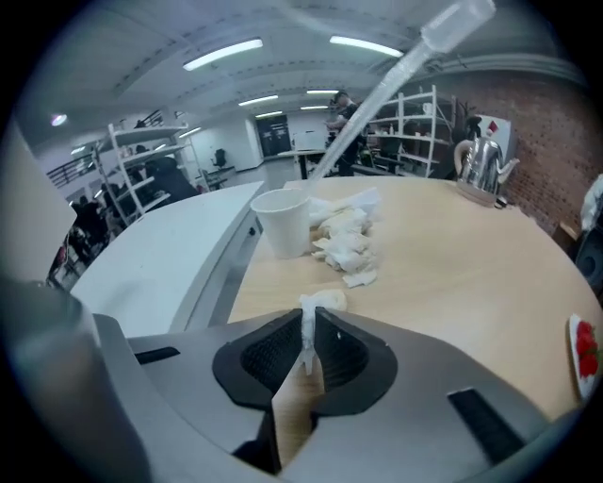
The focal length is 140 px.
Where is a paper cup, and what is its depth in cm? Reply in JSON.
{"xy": [270, 204], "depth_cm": 18.2}
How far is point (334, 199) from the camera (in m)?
0.317
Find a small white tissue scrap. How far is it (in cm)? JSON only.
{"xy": [337, 301], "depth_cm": 12.2}
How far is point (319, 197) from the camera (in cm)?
33.4
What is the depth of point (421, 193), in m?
0.321
